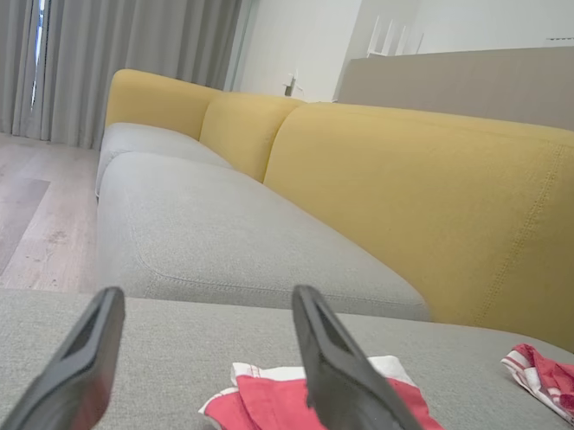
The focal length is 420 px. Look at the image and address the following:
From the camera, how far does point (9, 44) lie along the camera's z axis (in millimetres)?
2951

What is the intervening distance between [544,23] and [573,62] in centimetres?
51.0

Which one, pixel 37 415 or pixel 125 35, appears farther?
pixel 125 35

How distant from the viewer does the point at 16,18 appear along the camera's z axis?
2.942m

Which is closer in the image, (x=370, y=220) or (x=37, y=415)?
(x=37, y=415)

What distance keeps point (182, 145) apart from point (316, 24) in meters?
0.940

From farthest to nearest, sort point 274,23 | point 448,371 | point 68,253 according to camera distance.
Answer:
point 274,23
point 68,253
point 448,371

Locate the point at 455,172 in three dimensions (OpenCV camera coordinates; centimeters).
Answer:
(32.1, -7.9, 91.0)

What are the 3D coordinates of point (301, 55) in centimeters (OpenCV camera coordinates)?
(6.4, -84.0, 241.0)

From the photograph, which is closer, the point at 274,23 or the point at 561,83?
the point at 561,83

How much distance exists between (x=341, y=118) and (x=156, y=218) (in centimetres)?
77.3

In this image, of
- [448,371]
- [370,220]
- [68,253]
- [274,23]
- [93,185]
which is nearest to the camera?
[448,371]

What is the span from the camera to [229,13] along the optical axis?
3.576 metres

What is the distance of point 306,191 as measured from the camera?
4.660 ft

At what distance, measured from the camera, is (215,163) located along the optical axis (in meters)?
1.767

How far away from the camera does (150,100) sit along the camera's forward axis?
2.685 meters

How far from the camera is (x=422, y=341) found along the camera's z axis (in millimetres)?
506

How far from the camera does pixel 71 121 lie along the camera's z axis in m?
3.262

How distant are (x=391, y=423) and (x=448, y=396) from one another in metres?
0.357

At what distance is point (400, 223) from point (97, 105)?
3.050 meters

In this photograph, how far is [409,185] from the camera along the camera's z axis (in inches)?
39.87

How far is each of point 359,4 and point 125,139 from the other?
114.7 cm

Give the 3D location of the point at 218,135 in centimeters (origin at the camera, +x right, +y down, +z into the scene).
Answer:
(-38.4, -44.2, 239.6)
